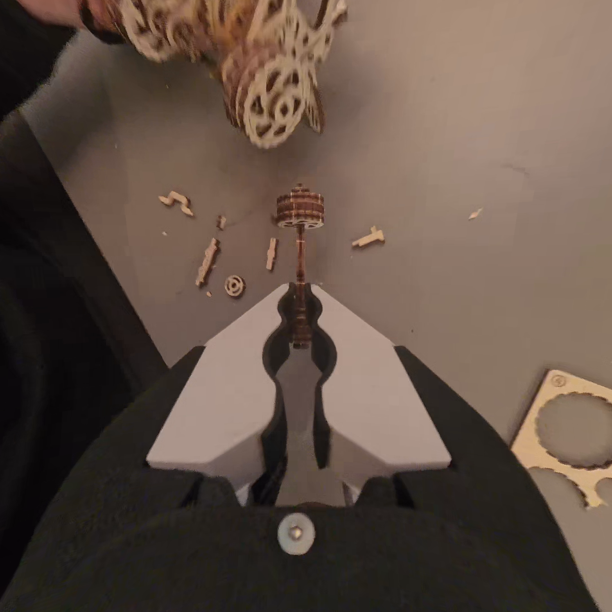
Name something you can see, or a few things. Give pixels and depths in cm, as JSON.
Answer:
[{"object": "punched-out wooden sheet", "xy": [527, 444], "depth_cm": 14.0}]

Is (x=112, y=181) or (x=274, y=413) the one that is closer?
(x=274, y=413)

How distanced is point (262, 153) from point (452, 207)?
11.5cm

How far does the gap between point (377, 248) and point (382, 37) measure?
110mm

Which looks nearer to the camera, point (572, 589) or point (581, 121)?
point (572, 589)

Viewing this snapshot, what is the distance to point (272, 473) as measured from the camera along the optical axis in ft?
0.62

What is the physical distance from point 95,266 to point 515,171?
0.939 ft

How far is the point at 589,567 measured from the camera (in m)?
0.13

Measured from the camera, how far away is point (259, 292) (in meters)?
0.20

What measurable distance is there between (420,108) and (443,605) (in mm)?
190

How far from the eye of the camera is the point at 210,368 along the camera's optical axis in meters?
0.09

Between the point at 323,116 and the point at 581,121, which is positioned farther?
the point at 323,116

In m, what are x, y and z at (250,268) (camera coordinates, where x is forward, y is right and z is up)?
(0.198, -0.035, 0.023)

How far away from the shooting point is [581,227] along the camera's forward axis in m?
0.14

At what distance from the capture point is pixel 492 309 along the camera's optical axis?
150 millimetres

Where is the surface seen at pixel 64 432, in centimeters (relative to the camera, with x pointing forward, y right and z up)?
(18.9, -15.0, -7.8)

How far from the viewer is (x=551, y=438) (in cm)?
14.0

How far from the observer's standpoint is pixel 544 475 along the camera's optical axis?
5.52 inches
